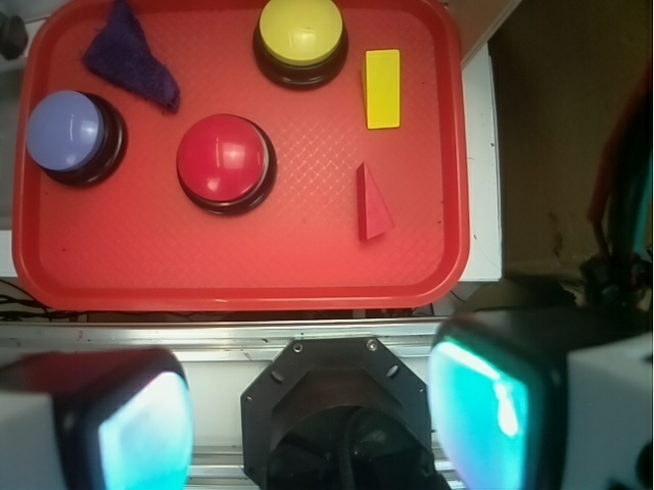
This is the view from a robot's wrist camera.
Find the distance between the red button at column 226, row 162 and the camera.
Approximately 0.278 metres
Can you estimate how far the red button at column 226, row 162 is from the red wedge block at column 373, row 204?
Approximately 0.127 metres
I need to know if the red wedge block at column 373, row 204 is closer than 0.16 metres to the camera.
No
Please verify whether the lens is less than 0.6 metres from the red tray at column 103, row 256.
Yes
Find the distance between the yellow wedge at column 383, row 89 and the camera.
Approximately 0.296 metres
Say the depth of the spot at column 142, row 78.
Approximately 0.298 metres
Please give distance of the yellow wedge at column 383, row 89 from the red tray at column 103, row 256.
Approximately 0.296 metres
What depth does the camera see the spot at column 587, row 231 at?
Approximately 0.286 metres
